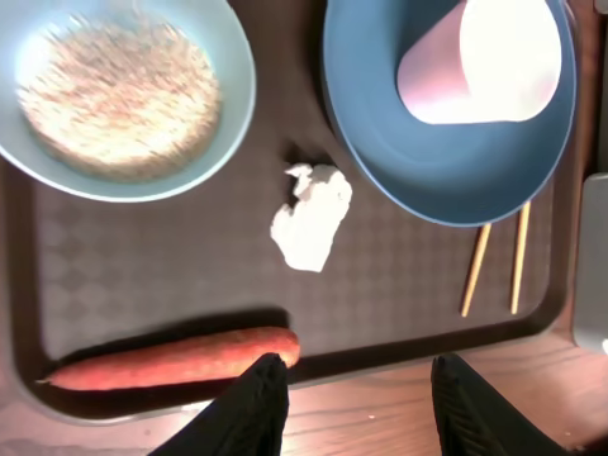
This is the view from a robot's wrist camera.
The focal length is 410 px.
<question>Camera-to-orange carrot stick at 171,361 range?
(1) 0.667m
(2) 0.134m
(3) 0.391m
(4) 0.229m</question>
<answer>(4) 0.229m</answer>
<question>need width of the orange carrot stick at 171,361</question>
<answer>0.023m</answer>
